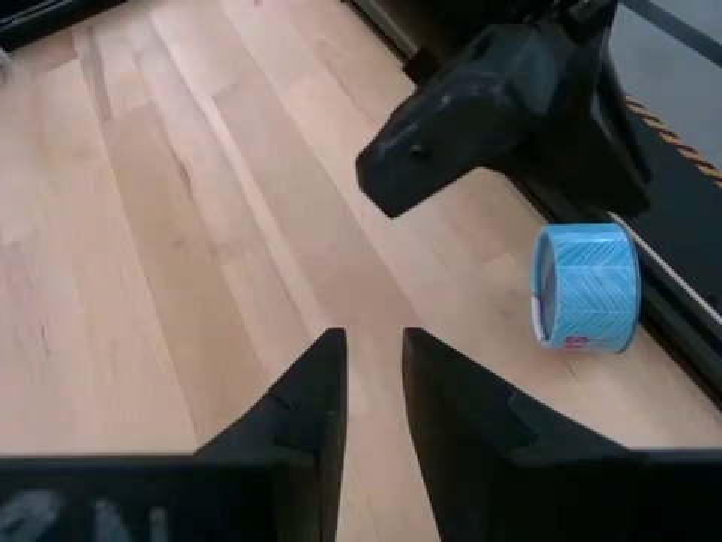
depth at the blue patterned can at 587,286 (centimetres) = 21.8
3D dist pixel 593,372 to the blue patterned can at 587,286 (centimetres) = 6.4
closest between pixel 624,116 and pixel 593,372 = pixel 624,116
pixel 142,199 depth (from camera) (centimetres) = 35.3
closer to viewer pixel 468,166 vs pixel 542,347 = pixel 468,166
